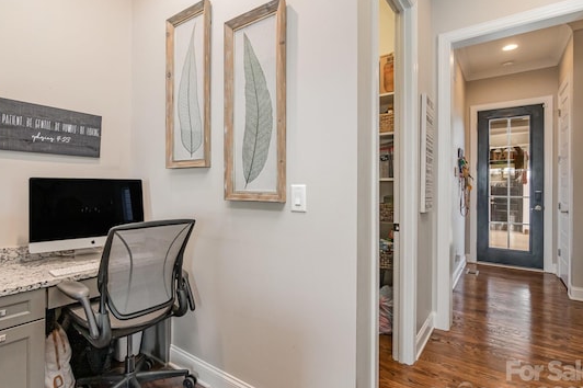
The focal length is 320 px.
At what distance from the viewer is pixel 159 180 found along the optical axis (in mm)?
2243

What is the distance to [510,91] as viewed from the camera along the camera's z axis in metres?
5.08

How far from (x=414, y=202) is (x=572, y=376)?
147cm

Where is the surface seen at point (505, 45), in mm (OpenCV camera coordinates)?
(2617, -1829, 4183)

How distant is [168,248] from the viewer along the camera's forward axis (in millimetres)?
1647

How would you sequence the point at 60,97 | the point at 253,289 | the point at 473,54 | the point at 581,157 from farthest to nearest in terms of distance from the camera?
the point at 473,54, the point at 581,157, the point at 60,97, the point at 253,289

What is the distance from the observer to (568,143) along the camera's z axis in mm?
3881

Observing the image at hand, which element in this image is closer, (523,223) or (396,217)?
(396,217)

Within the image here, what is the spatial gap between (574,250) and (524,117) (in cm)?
217

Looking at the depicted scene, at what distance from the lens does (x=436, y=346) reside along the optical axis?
2.51 meters

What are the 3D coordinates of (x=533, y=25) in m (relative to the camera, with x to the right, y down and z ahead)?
(1.81, -1.27, 2.58)

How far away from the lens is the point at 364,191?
4.85 feet

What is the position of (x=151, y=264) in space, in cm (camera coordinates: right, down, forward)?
(-71, 36, 160)

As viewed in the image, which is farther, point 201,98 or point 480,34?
point 480,34

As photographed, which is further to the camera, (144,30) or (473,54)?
(473,54)

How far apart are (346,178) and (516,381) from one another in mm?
1812

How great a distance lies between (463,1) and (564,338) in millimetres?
2834

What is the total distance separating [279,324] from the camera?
5.38 ft

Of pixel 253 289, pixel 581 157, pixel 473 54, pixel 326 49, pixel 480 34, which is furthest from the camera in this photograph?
pixel 473 54

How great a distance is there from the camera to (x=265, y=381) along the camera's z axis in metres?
1.69

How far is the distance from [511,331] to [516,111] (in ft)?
11.6

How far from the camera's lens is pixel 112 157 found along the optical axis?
2.37m

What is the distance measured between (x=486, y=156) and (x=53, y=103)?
18.3 feet
